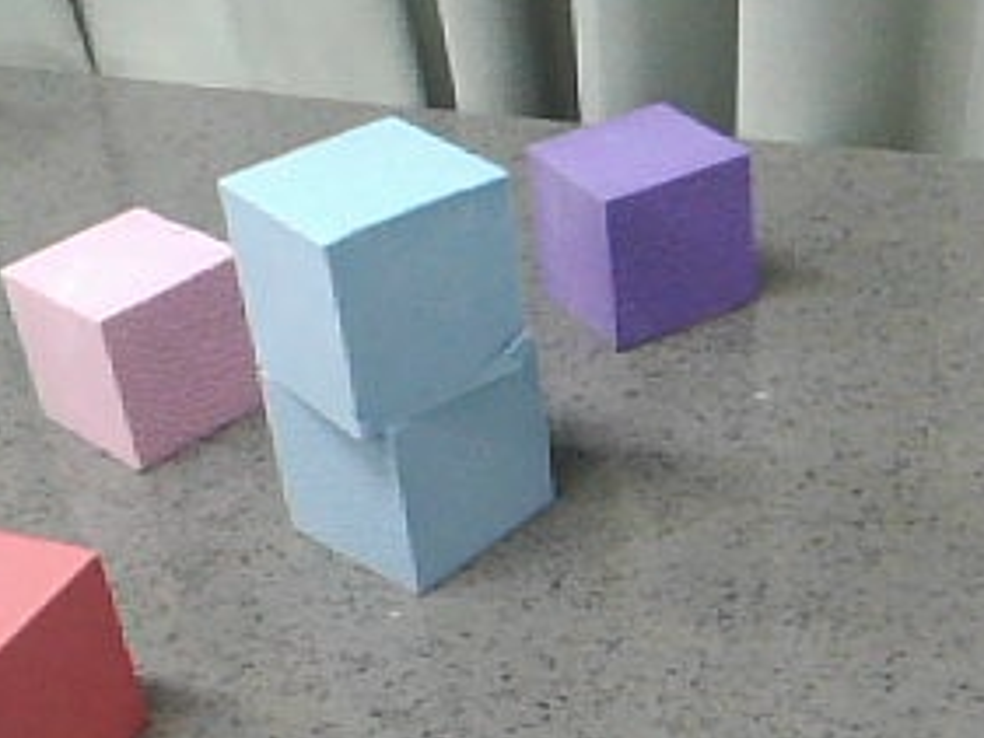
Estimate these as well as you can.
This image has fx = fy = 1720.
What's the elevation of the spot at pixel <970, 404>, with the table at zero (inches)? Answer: 0.0
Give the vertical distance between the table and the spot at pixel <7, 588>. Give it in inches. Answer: 2.3
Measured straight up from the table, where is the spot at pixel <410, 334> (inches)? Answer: 3.4
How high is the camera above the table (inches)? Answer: 12.5
